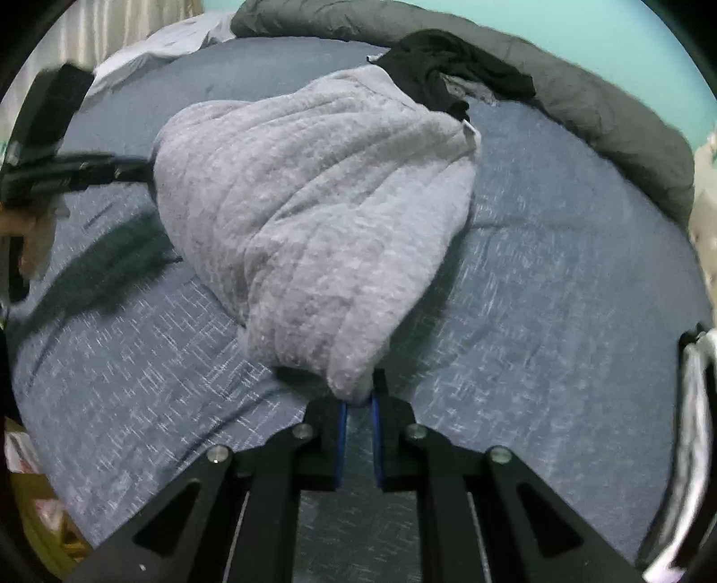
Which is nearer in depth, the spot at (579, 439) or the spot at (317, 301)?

The spot at (317, 301) is the nearer one.

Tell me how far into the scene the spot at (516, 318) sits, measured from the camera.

That's 0.216 m.

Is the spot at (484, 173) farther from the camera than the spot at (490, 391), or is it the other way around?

Probably the spot at (484, 173).

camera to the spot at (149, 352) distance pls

0.164 m from the camera.

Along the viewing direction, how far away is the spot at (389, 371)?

I'd estimate 0.181 m.

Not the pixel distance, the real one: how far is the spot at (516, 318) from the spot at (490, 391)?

Straight line: 0.076 m.

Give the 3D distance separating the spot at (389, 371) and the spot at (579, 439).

That's roughly 0.192 m.

